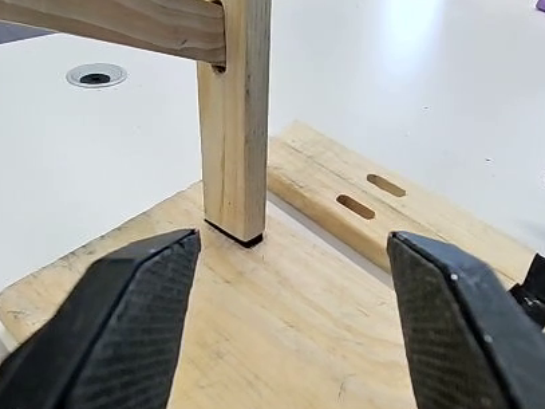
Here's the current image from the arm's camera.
What's the depth of the spot at pixel (352, 195) in this frame? A rough figure will do. Relative to the camera, the spot at pixel (352, 195) sits at a depth of 29 cm.
Distance between the spot at pixel (297, 280) and the spot at pixel (498, 183) please
A rough figure will do. The estimated distance from the spot at pixel (498, 183) to the spot at pixel (297, 280) is 23 cm.
Need the farther of the spot at pixel (297, 280) and the spot at pixel (498, 183) from the camera. When the spot at pixel (297, 280) and the spot at pixel (498, 183) are compared by camera distance, the farther is the spot at pixel (498, 183).
